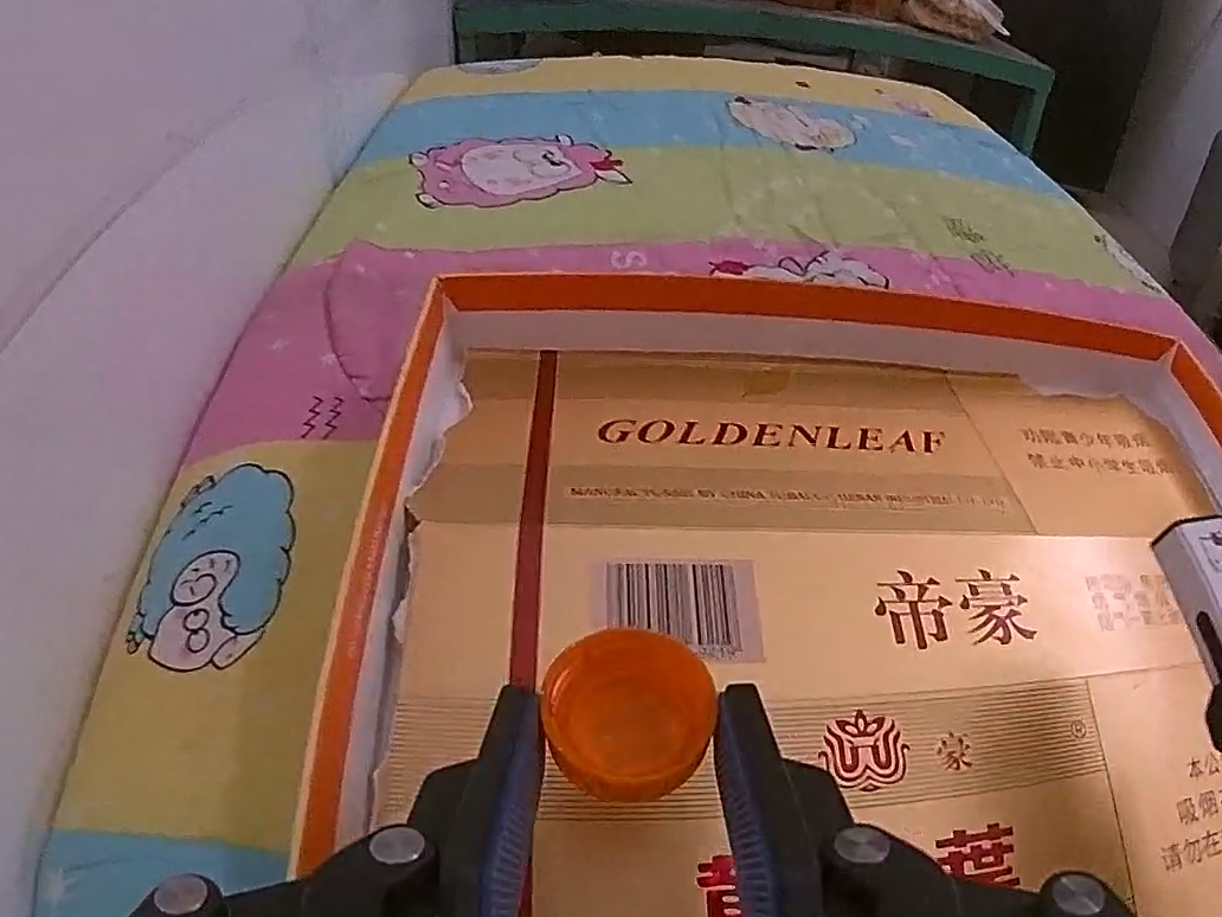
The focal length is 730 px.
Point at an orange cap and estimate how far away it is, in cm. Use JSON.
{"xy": [630, 704], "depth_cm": 11.7}
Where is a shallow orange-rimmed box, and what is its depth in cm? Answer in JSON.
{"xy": [578, 313], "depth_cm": 23.7}
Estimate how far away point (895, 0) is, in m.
0.769
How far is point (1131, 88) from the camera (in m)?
1.475
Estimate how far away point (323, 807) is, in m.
0.121
